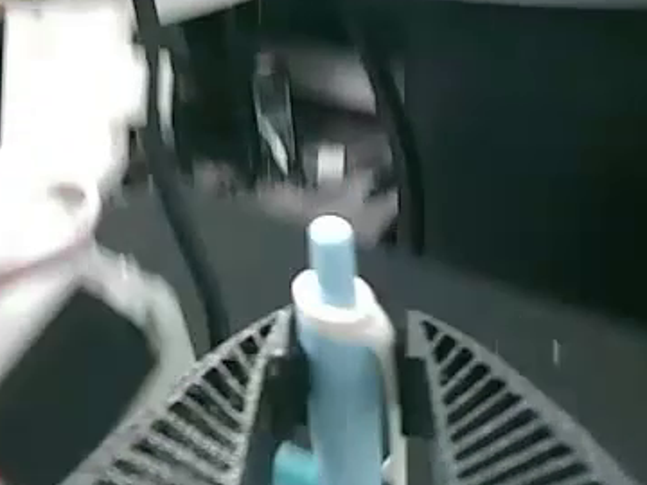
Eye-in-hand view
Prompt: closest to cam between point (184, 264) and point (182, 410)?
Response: point (182, 410)

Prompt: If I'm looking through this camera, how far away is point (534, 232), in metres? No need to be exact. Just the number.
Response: 0.71

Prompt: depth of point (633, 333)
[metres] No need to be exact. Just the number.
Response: 0.48

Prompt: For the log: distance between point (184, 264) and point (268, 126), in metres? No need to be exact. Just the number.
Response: 1.61

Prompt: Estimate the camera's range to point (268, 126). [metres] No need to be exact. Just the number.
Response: 2.21

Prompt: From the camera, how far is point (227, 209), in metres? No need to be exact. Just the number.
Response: 0.68

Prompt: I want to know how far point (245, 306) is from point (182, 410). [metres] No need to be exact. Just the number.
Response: 0.46

